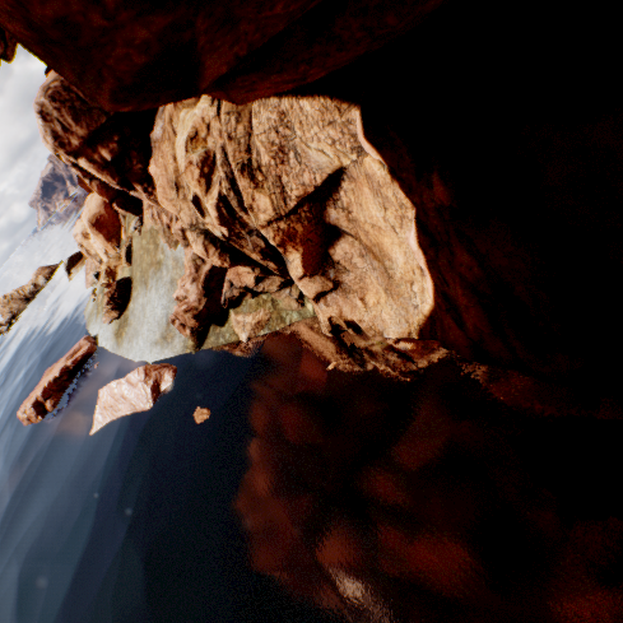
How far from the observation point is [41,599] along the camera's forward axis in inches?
354

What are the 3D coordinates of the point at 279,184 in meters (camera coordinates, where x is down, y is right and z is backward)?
(-1.87, -0.47, -5.98)

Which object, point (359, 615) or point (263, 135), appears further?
point (263, 135)

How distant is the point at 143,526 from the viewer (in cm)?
804

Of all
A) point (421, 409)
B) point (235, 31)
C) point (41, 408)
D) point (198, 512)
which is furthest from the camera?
point (41, 408)

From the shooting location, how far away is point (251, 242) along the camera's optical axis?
6757 mm

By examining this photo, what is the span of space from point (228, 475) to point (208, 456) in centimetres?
90

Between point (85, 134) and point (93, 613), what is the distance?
9.54 m

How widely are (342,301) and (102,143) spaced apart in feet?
20.9

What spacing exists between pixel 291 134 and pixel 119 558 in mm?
8519

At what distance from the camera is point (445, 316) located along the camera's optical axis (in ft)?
18.2

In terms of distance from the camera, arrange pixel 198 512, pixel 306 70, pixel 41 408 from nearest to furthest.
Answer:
pixel 306 70 → pixel 198 512 → pixel 41 408

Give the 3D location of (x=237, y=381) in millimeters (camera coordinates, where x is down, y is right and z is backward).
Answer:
(1517, -1613, -8795)

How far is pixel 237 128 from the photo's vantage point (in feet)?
19.9

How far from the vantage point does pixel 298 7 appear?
255 centimetres

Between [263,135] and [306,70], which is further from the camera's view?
[263,135]

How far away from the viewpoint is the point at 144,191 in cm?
932

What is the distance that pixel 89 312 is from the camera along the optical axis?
847 inches

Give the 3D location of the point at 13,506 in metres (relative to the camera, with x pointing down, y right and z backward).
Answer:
(6.62, -10.14, -13.45)

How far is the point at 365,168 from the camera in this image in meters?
5.37

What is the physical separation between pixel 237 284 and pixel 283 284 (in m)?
1.09

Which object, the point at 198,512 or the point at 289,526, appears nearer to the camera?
the point at 289,526

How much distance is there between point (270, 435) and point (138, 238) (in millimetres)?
10770
